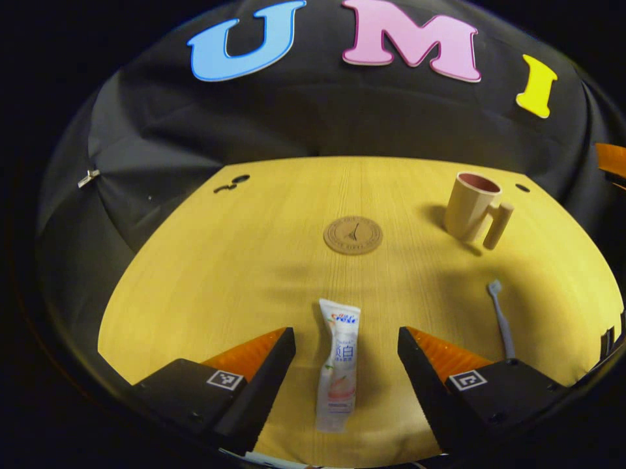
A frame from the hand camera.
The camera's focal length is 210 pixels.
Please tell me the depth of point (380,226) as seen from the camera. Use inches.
12.6 in

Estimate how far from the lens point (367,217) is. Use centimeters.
34.4 cm

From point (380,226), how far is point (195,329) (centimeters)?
32.1 cm

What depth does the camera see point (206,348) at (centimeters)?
18.8 cm

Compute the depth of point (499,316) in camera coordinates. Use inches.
6.2 in

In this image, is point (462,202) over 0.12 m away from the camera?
Yes

